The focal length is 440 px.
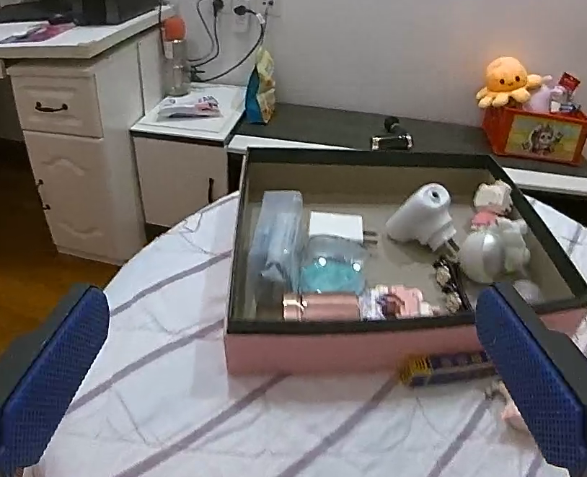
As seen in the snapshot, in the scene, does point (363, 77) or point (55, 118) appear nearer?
point (55, 118)

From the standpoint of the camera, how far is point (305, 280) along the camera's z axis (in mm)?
379

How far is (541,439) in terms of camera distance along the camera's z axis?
2.95 inches

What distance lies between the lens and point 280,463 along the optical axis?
0.833 feet

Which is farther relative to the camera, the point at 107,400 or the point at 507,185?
the point at 507,185

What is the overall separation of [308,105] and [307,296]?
1.27 m

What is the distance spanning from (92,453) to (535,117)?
1.35 m

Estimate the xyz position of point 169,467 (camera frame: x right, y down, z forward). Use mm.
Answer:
(-75, 145, 243)

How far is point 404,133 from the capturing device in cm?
127.6

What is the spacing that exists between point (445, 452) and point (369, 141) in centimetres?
111.5

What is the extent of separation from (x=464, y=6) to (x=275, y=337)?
131.4cm

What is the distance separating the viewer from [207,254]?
40.5cm

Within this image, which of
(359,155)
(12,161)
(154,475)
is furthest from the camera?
(12,161)

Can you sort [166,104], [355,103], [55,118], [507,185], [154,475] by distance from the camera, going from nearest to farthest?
[154,475]
[507,185]
[55,118]
[166,104]
[355,103]

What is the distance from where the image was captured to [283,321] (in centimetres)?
27.9

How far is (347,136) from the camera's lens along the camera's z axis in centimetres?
130.5

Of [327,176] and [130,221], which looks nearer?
[327,176]

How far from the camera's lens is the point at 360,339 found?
0.947 ft

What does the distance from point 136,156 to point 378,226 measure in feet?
3.36

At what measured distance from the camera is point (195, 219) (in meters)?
0.45

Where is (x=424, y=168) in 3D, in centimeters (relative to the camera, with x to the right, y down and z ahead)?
(14.5, -7.4, 47.3)

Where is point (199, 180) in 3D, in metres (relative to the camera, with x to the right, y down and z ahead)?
(-0.279, -0.167, 1.290)

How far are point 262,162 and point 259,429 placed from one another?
0.28m
